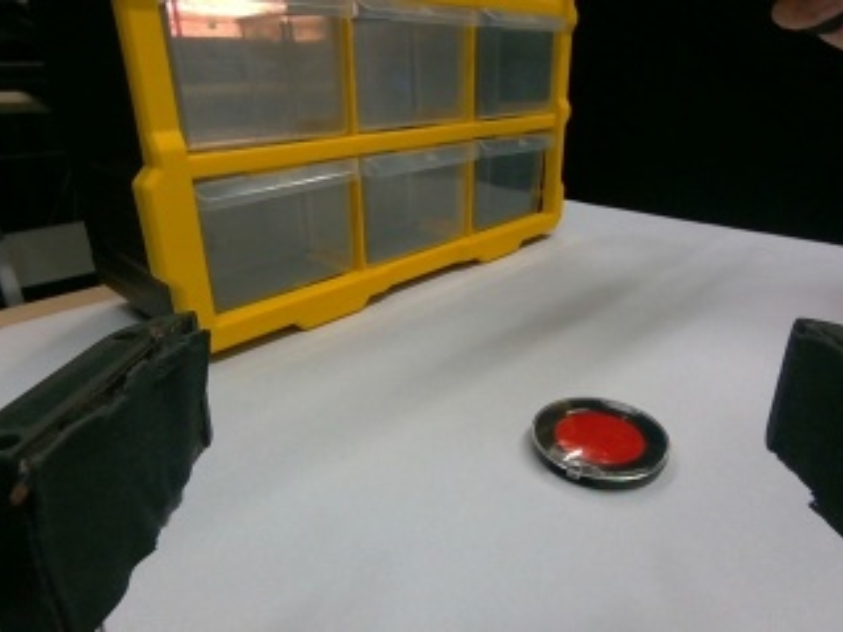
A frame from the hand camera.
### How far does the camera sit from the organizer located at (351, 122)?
around 14.9 inches

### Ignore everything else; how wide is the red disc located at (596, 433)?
around 1.5 inches

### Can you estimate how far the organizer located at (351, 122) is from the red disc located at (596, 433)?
around 9.9 inches

